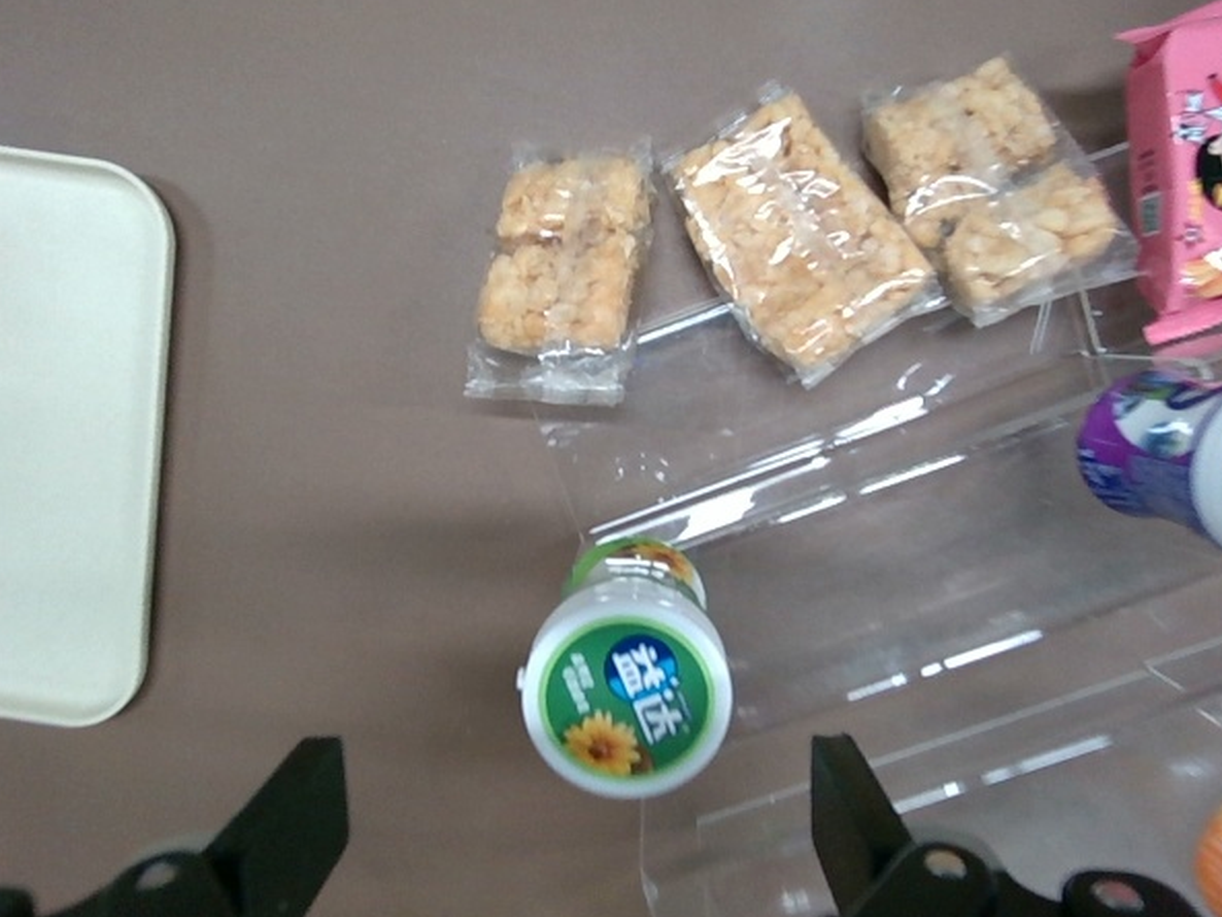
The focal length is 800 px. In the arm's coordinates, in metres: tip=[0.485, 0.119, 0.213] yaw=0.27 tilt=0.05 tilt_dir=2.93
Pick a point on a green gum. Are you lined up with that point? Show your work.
Green gum: at (627, 689)
Where the gripper would land: (607, 657)
Offset right in the image ≈ 0.005 m
Offset up in the image ≈ -0.009 m
Image right, in the arm's axes = (cos(yaw), sin(yaw)) = (cos(0.27), sin(0.27)) = (0.964, 0.267)
Image up, in the arm's axes = (-sin(yaw), cos(yaw)) = (-0.267, 0.964)
Move = offset right * image right + offset up * image up = 0.005 * (0.964, 0.267) + (-0.009) * (-0.267, 0.964) = (0.007, -0.007) m
Goal = tip + move = (0.485, 0.119) + (0.007, -0.007) = (0.492, 0.112) m
Length of the move = sqrt(0.007^2 + (-0.007)^2) = 0.010 m
Lined up (within 0.02 m)? 0.010 < 0.02, so yes
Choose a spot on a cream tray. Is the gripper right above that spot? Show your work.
Cream tray: at (50, 429)
Where the gripper would land: (607, 657)
Offset right in the image ≈ -0.279 m
Offset up in the image ≈ 0.056 m
Image right, in the arm's axes = (cos(yaw), sin(yaw)) = (cos(0.27), sin(0.27)) = (0.964, 0.267)
Image up, in the arm's axes = (-sin(yaw), cos(yaw)) = (-0.267, 0.964)
Move = offset right * image right + offset up * image up = -0.279 * (0.964, 0.267) + 0.056 * (-0.267, 0.964) = (-0.284, -0.021) m
Goal = tip + move = (0.485, 0.119) + (-0.284, -0.021) = (0.201, 0.098) m
Length of the move = sqrt((-0.284)^2 + (-0.021)^2) = 0.285 m
Lined up (within 0.02 m)? 0.285 >= 0.02, so no
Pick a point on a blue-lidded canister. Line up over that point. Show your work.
Blue-lidded canister: at (1204, 466)
Where the gripper would land: (607, 657)
Offset right in the image ≈ 0.157 m
Offset up in the image ≈ 0.046 m
Image right, in the arm's axes = (cos(yaw), sin(yaw)) = (cos(0.27), sin(0.27)) = (0.964, 0.267)
Image up, in the arm's axes = (-sin(yaw), cos(yaw)) = (-0.267, 0.964)
Move = offset right * image right + offset up * image up = 0.157 * (0.964, 0.267) + 0.046 * (-0.267, 0.964) = (0.139, 0.086) m
Goal = tip + move = (0.485, 0.119) + (0.139, 0.086) = (0.624, 0.205) m
Length of the move = sqrt(0.139^2 + 0.086^2) = 0.163 m
Lined up to begin with (within 0.02 m)? 0.163 >= 0.02, so no
